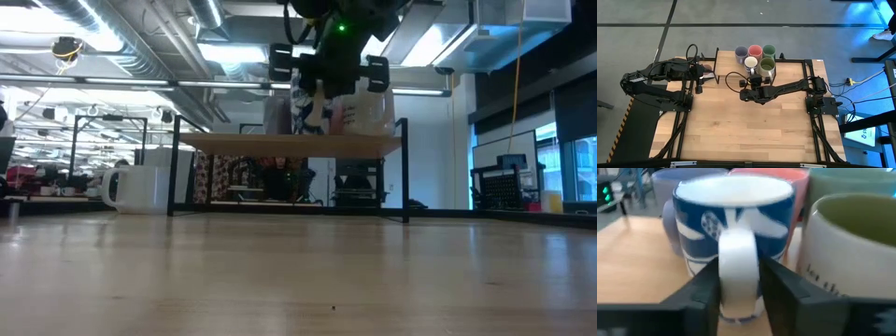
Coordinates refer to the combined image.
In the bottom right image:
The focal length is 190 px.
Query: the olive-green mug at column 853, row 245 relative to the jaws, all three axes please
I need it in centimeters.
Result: 5.8 right, 1.6 up, 0.8 back
